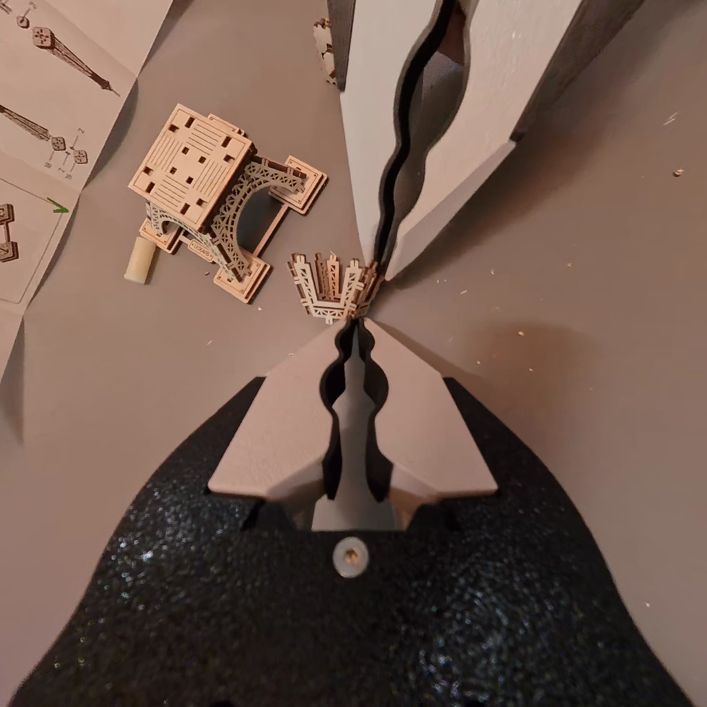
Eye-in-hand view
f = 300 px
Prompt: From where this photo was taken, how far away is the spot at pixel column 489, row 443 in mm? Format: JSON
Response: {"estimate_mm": 75}

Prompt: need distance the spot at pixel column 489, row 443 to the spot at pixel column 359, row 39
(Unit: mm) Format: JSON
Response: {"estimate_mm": 128}

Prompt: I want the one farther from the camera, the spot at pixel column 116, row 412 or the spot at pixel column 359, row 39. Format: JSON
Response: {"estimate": "spot at pixel column 116, row 412"}

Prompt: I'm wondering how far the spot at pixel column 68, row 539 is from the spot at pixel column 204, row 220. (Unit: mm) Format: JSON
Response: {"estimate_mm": 200}

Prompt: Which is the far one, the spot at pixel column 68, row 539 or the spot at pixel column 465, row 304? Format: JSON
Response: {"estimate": "spot at pixel column 68, row 539"}

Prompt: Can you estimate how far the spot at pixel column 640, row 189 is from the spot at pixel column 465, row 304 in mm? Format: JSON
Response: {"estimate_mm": 96}

